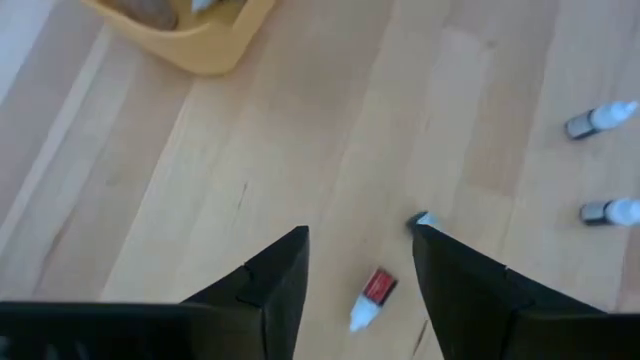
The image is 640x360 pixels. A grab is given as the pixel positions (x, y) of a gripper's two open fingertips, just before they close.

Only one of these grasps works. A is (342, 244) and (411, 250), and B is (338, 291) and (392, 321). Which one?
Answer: B

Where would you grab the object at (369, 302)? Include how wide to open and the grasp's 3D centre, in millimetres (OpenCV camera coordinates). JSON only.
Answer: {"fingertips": [[346, 284], [390, 315]], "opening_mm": 39, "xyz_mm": [34, 87, 241]}

